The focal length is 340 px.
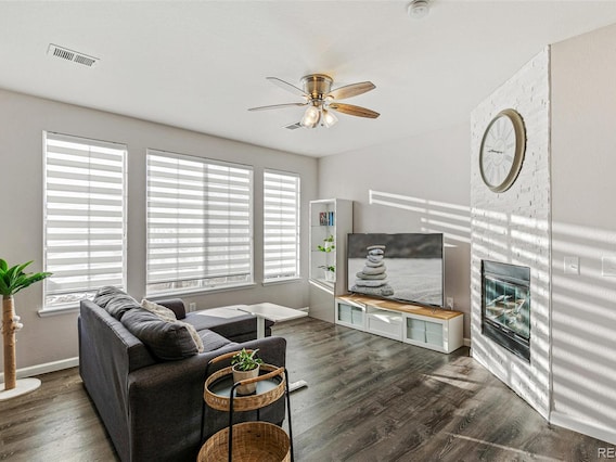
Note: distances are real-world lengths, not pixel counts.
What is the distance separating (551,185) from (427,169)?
81.8 inches

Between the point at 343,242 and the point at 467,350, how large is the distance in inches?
88.3

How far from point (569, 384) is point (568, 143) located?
1.72 meters

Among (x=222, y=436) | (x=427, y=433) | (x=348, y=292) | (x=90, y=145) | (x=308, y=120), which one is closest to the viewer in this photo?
(x=222, y=436)

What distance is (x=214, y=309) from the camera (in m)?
4.26

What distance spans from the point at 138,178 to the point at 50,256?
1.18 metres

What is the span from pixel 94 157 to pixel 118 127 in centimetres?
44

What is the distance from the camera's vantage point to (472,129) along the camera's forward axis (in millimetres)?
3713

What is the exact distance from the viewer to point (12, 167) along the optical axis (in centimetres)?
335

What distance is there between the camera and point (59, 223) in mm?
3572

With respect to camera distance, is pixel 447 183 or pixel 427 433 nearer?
pixel 427 433

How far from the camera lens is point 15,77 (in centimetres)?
305

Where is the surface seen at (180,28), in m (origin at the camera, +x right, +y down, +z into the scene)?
(-0.83, -1.32, 2.28)

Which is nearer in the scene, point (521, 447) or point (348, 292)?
point (521, 447)

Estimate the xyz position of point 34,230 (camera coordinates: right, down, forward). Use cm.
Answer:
(-265, -1, 344)

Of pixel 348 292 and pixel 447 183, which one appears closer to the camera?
pixel 447 183

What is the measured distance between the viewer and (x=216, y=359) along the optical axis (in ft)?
6.84

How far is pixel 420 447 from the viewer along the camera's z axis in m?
2.21

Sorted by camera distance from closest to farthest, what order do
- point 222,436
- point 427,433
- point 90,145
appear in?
point 222,436 → point 427,433 → point 90,145

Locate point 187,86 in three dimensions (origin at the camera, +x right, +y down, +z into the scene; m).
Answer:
(-1.09, -1.31, 3.16)

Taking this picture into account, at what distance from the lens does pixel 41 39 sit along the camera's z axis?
2453 mm

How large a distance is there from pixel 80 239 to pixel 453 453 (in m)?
3.87

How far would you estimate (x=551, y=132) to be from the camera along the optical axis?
248 centimetres
